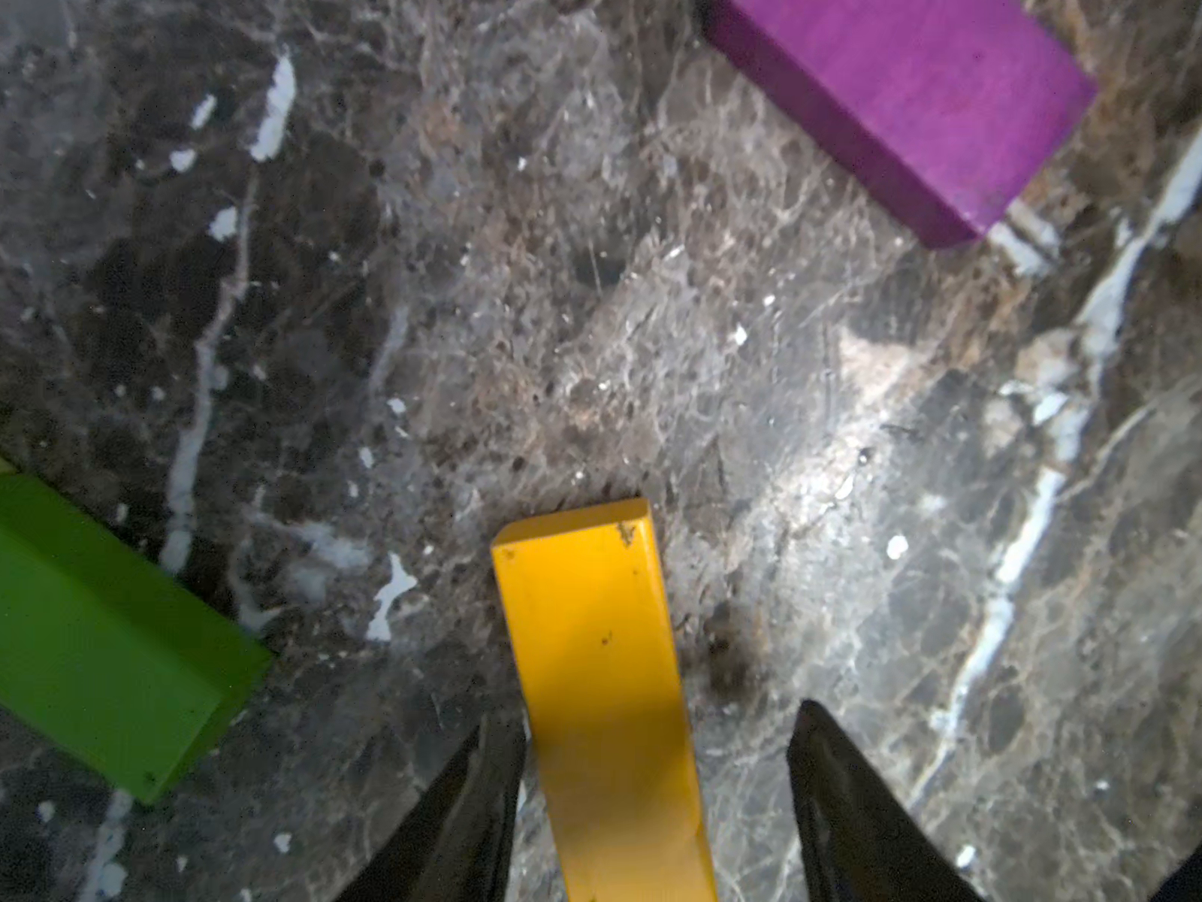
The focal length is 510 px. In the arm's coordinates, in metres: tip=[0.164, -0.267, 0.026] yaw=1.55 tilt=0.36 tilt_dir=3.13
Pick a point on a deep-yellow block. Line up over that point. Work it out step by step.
Deep-yellow block: at (603, 664)
Where the gripper would land: (647, 724)
Error right in the image ≈ -0.008 m
Error up in the image ≈ 0.012 m
Image right, in the arm's axes = (cos(yaw), sin(yaw)) = (cos(1.55), sin(1.55)) = (0.021, 1.000)
Image up, in the arm's axes = (-sin(yaw), cos(yaw)) = (-1.000, 0.021)
Move = error right × image right + error up × image up = -0.008 × (0.021, 1.000) + 0.012 × (-1.000, 0.021) = (-0.012, -0.008) m
Goal = tip + move = (0.164, -0.267) + (-0.012, -0.008) = (0.152, -0.275) m
Length of the move = √((-0.012)² + (-0.008)²) = 0.014 m
Lined up already (within 0.02 m)? 0.014 < 0.02, so yes
